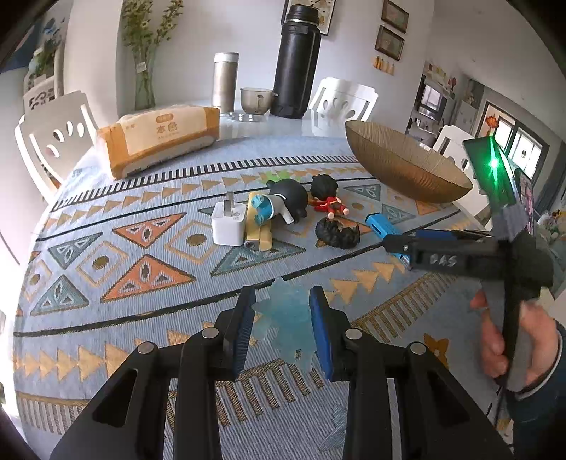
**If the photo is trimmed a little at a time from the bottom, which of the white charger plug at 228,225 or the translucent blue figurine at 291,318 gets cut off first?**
the translucent blue figurine

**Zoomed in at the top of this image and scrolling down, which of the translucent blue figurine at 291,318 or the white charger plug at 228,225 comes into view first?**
the white charger plug

